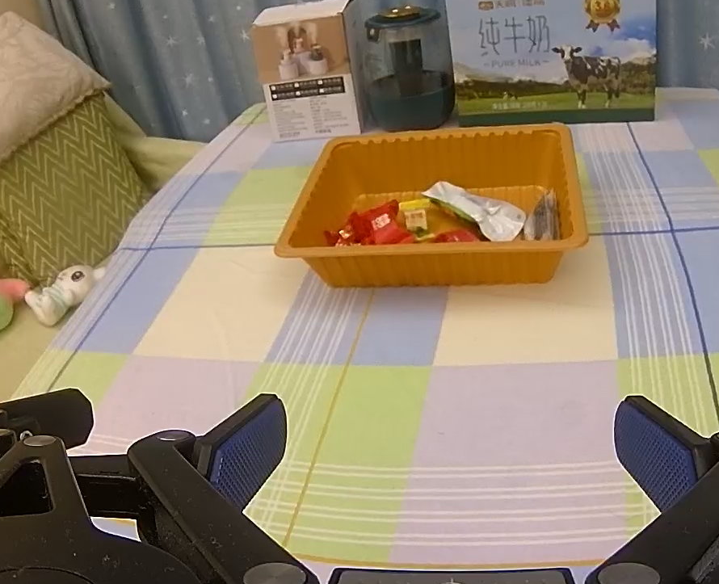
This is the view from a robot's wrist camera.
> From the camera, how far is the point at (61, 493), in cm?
7.3 centimetres
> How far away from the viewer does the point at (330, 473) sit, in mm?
417 millimetres
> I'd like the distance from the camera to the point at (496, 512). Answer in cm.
36.5 centimetres
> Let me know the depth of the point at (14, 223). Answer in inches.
49.2 inches
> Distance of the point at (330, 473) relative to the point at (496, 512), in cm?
12.0 centimetres
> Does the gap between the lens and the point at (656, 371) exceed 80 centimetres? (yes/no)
no
